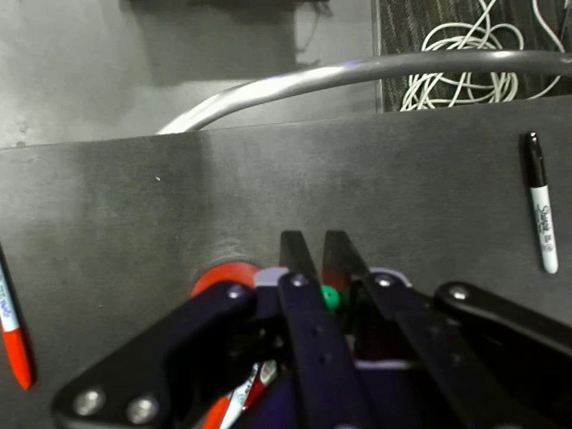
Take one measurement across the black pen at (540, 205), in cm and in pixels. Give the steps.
True size ≈ 13.4 cm
Edge pixels: (529, 132), (552, 273)
Size in the image = √((552 - 529)² + (273 - 132)²) = 143 px
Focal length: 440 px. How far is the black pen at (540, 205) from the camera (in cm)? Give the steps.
Distance = focal length · true size / size in the image = 440 · 13.4 / 143 = 41.2 cm
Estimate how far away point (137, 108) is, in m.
1.161
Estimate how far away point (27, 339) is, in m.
0.353
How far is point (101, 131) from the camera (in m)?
1.159
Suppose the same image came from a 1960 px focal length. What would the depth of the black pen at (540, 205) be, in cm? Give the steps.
Distance = focal length · true size / size in the image = 1960 · 13.4 / 143 = 183.7 cm
